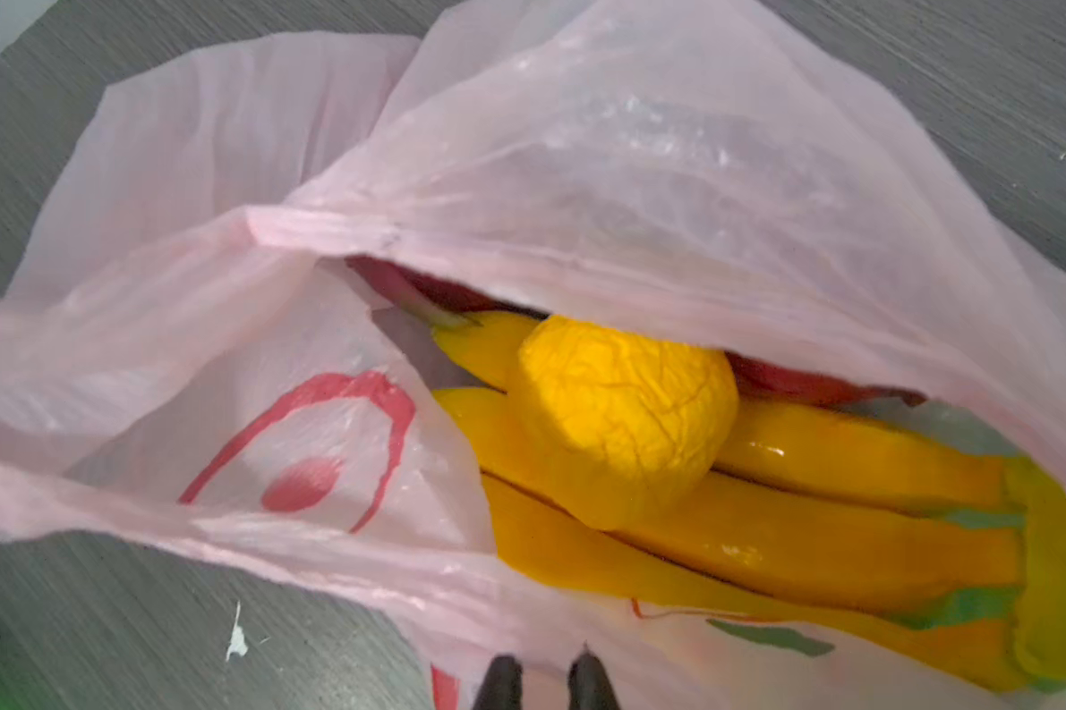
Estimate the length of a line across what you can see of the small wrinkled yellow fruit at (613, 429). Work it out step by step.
Physical size: about 6.1 cm
Edge pixels: (511, 408), (717, 452)
Size in the image = sqrt((717 - 511)^2 + (452 - 408)^2) = 211 px
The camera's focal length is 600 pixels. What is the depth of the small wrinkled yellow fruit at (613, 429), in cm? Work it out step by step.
Distance = focal length * physical size / size in the image = 600 * 6.1 / 211 = 17.3 cm
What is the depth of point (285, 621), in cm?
25.0
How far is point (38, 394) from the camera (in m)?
0.11
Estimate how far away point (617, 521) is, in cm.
17.8
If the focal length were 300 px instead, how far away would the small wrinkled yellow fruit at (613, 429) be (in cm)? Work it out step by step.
Distance = focal length * physical size / size in the image = 300 * 6.1 / 211 = 8.7 cm
